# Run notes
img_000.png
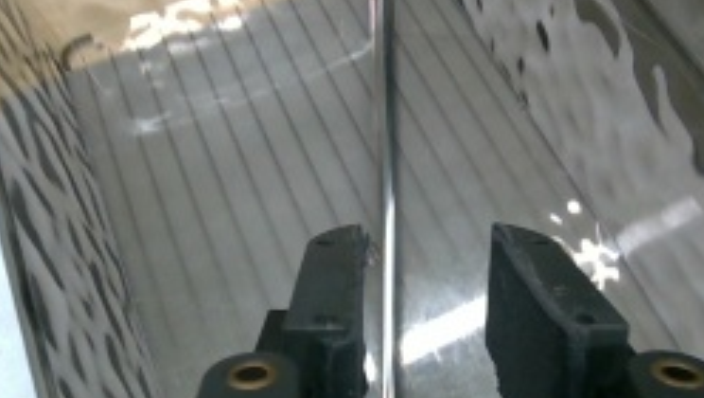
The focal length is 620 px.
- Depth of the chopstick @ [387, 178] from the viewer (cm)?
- Depth: 21.1 centimetres.
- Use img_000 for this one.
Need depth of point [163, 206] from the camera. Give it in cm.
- I'd estimate 20.9 centimetres.
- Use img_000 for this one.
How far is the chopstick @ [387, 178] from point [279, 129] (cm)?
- That's roughly 4.3 centimetres.
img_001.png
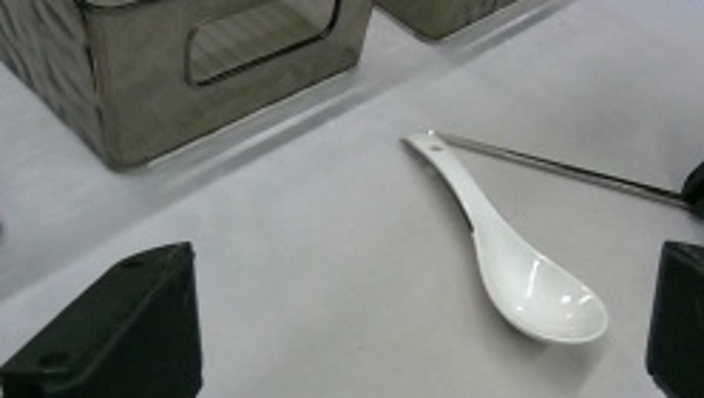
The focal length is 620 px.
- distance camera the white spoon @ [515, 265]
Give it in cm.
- Depth: 25.7 centimetres.
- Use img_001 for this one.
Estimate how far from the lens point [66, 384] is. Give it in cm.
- Roughly 6.2 centimetres.
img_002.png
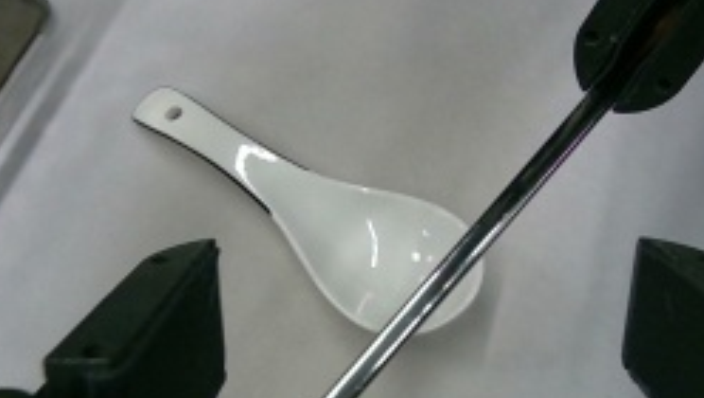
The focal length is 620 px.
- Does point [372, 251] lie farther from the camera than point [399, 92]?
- No.
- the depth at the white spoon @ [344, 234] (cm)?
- 18.9 centimetres or so.
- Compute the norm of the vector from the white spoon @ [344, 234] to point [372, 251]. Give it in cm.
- I get 1.2 centimetres.
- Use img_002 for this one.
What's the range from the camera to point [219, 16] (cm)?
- I'd estimate 24.0 centimetres.
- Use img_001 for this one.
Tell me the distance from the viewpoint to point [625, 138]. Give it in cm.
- About 34.8 centimetres.
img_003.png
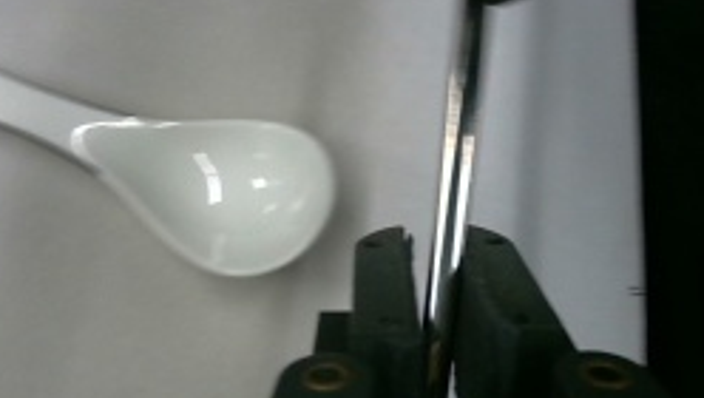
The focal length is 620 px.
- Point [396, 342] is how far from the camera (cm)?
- Close to 7.7 centimetres.
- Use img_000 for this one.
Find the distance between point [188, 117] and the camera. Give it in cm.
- 22.6 centimetres from the camera.
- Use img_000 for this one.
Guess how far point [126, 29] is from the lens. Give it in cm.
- That's 24.4 centimetres.
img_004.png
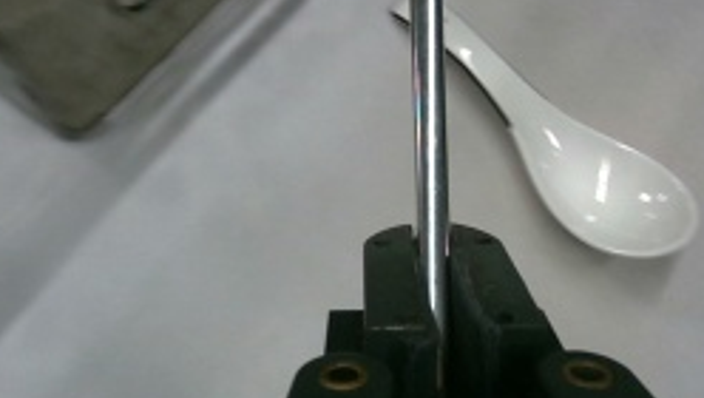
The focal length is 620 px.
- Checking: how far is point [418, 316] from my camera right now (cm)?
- Close to 8.1 centimetres.
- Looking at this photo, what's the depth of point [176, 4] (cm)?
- Approximately 21.5 centimetres.
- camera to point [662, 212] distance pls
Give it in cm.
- 19.6 centimetres.
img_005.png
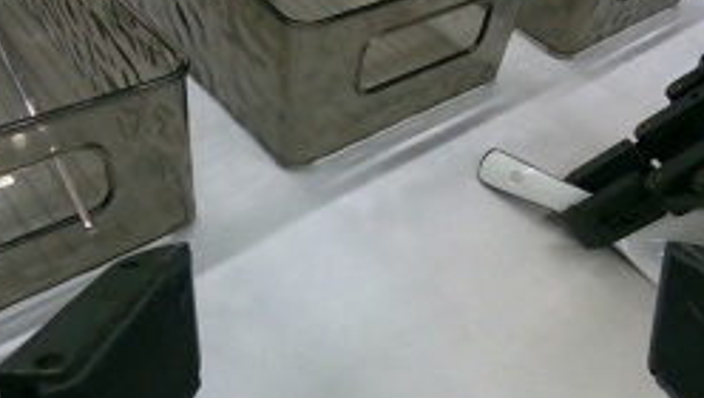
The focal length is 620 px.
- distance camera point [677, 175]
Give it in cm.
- Depth: 23.3 centimetres.
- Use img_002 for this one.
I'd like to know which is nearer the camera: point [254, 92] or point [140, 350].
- It looks like point [140, 350] is nearer.
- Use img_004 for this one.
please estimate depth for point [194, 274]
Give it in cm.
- Point [194, 274] sits about 19.7 centimetres away.
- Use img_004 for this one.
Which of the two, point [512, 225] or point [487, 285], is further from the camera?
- Probably point [512, 225].
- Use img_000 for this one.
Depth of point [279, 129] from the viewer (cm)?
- Looks like 22.2 centimetres.
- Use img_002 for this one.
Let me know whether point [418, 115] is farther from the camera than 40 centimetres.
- No.
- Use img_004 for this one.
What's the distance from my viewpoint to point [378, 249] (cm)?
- 10.4 centimetres, roughly.
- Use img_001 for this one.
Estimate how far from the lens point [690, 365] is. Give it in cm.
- I'd say 8.3 centimetres.
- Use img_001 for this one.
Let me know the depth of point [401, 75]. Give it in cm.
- Approximately 34.6 centimetres.
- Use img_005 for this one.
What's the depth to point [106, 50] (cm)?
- It's roughly 26.9 centimetres from the lens.
